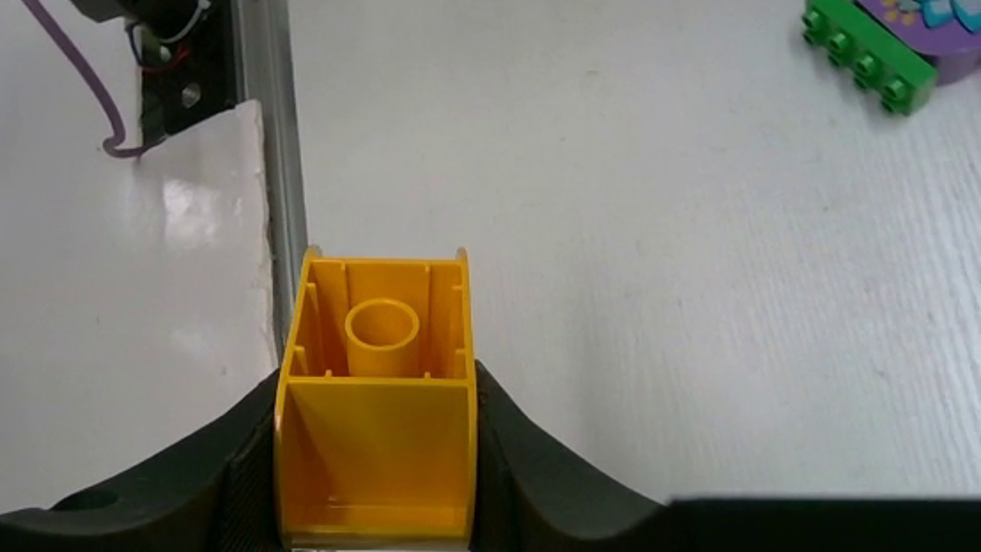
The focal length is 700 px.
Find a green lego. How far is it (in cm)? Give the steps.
Pixel: (884, 66)
Edges: (806, 5), (925, 101)
Span in the image = √((925 - 806)² + (101 - 5)²) = 153 px
Actual span ≈ 6.4 cm
Depth = focal length · actual span / span in the image = 700 · 6.4 / 153 = 29.3 cm
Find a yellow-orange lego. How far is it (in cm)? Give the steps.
Pixel: (376, 393)
Edges: (277, 397), (475, 399)
Span in the image = √((475 - 277)² + (399 - 397)²) = 198 px
Actual span ≈ 3.2 cm
Depth = focal length · actual span / span in the image = 700 · 3.2 / 198 = 11.3 cm
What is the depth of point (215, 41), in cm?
53.3
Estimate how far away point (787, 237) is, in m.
0.32
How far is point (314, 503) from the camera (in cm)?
11.5
